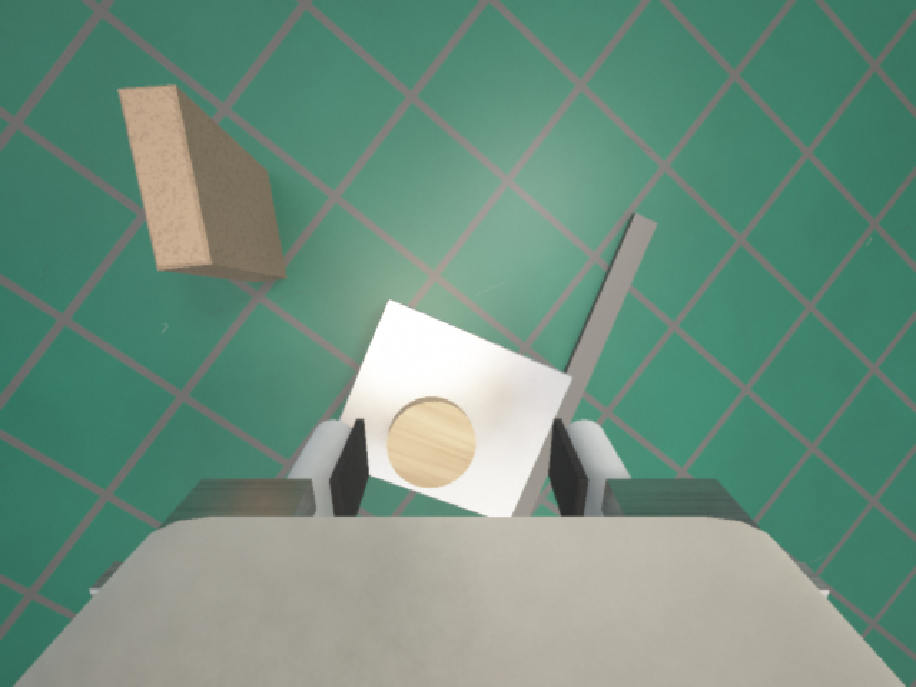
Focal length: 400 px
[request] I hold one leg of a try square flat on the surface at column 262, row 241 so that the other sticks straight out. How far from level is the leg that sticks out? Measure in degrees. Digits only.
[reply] 0
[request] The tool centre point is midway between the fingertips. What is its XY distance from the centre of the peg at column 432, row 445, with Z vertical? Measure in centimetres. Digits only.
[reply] 1.0
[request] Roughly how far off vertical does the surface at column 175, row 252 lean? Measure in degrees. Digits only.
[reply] 90
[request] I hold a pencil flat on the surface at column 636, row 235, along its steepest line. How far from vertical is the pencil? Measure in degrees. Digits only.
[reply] 89
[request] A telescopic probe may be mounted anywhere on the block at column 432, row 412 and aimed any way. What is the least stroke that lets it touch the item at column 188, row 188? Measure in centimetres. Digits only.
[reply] 3.9
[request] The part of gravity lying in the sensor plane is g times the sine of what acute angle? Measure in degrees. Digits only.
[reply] 10
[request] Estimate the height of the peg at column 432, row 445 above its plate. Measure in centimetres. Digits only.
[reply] 0.8
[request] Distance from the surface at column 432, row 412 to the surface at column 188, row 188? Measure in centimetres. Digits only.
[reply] 9.1
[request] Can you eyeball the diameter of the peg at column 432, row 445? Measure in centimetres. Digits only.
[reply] 3.1
